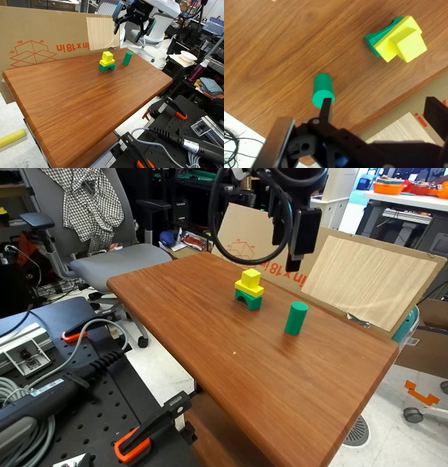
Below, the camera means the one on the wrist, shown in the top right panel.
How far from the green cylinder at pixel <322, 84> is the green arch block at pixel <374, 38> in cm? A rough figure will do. about 10 centimeters
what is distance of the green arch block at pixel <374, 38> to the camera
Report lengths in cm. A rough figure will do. about 23 centimeters
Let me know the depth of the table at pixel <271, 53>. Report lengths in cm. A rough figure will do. about 26 centimeters
